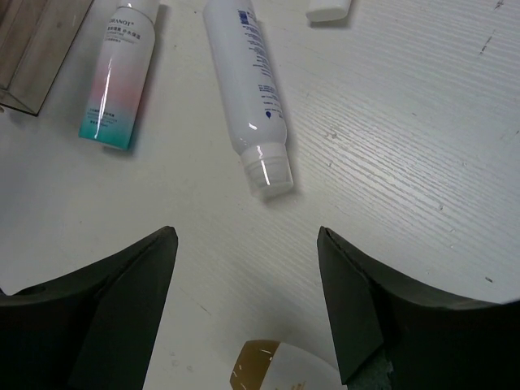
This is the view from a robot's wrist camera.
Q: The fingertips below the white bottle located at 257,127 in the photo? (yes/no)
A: Yes.
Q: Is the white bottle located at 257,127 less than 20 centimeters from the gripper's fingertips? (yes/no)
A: Yes.
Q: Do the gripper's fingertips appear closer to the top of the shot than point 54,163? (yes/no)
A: No.
